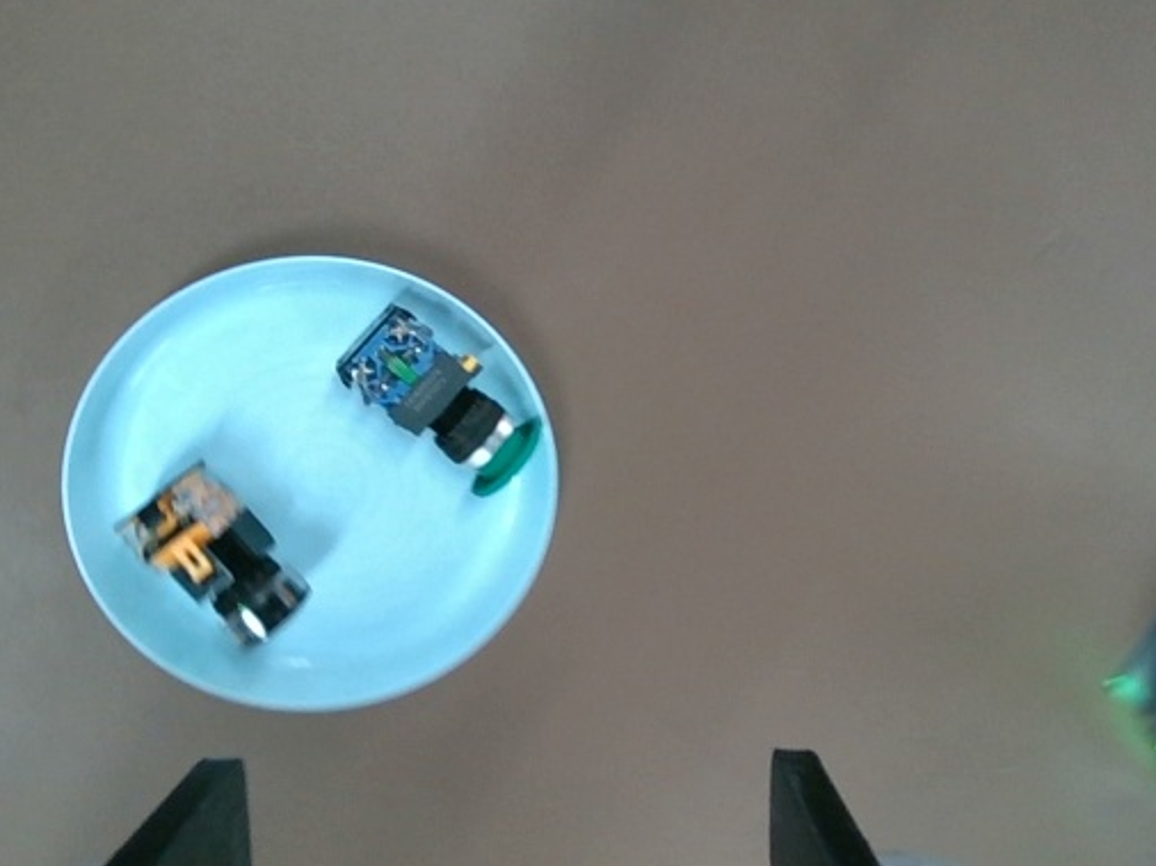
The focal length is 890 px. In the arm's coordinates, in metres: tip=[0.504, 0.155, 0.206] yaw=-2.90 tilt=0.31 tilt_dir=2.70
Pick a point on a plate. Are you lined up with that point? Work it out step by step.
Plate: pixel (416, 565)
Spot straight below the gripper: (419, 452)
Error right in the picture ≈ -0.004 m
Error up in the picture ≈ -0.049 m
Picture right, in the arm's axes = (cos(yaw), sin(yaw)) = (cos(-2.90), sin(-2.90)) = (-0.971, -0.239)
Picture up, in the arm's axes = (-sin(yaw), cos(yaw)) = (0.239, -0.971)
Move = error right × picture right + error up × picture up = -0.004 × (-0.971, -0.239) + (-0.049) × (0.239, -0.971) = (-0.008, 0.049) m
Target = tip + move = (0.504, 0.155) + (-0.008, 0.049) = (0.496, 0.204) m
Distance to move = √((-0.008)² + 0.049²) = 0.050 m
Lined up (within 0.02 m)? 0.050 ≥ 0.02, so no
